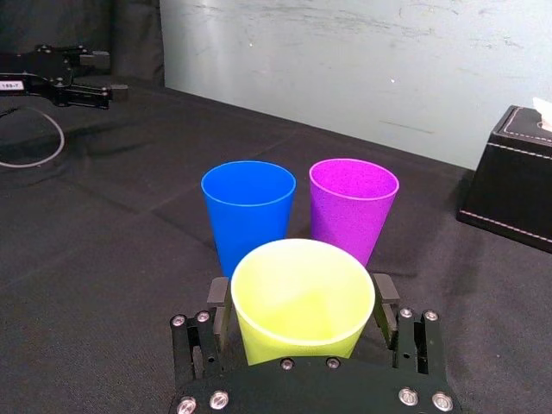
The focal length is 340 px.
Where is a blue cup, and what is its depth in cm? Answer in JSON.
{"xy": [247, 208], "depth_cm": 20.4}
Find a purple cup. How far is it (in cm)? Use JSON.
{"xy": [354, 208], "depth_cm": 21.9}
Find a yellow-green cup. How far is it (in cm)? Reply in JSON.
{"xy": [297, 285], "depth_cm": 19.0}
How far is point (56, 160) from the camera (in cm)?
42.5
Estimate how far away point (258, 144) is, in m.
0.498
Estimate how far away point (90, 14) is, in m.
0.759
